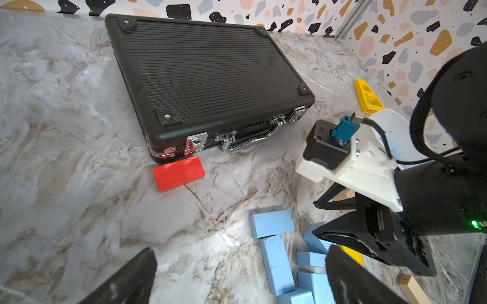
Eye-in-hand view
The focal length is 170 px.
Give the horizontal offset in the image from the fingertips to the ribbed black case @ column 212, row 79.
Left: 4.2cm
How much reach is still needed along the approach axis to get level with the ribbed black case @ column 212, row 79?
20.9cm
